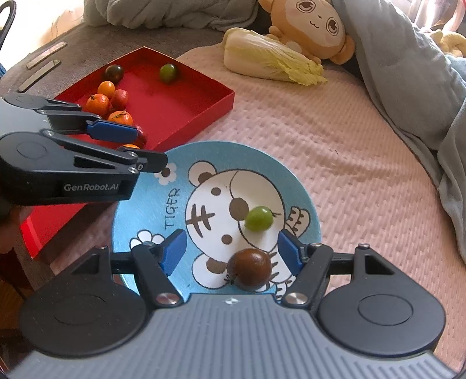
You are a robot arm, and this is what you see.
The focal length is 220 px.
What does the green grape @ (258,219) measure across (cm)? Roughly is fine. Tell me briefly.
In reality, the green grape @ (258,219) is 3 cm wide.

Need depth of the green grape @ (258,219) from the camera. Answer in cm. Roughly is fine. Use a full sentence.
The distance between the lens and the green grape @ (258,219) is 21 cm.

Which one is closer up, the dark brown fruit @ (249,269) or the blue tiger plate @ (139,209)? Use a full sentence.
Of the blue tiger plate @ (139,209) and the dark brown fruit @ (249,269), the one nearer the lens is the dark brown fruit.

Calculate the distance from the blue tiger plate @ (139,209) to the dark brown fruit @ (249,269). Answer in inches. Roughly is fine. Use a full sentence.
The Euclidean distance from the blue tiger plate @ (139,209) to the dark brown fruit @ (249,269) measures 5 in.

